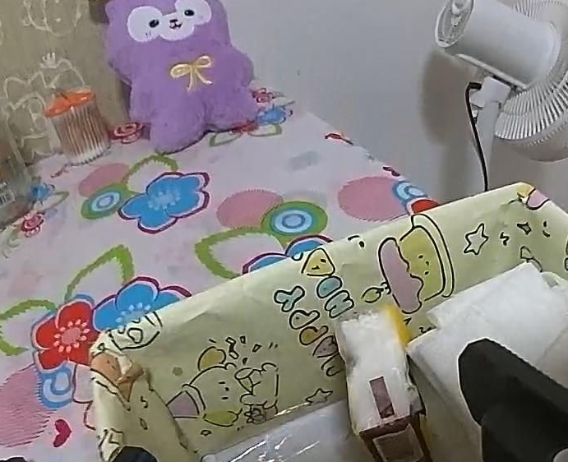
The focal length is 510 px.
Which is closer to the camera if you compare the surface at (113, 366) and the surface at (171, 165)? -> The surface at (113, 366)
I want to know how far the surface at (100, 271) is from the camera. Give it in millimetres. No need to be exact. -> 374mm
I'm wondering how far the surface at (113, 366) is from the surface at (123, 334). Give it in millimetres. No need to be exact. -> 12mm
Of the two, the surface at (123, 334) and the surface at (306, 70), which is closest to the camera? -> The surface at (123, 334)
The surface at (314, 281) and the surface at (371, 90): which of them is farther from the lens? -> The surface at (371, 90)
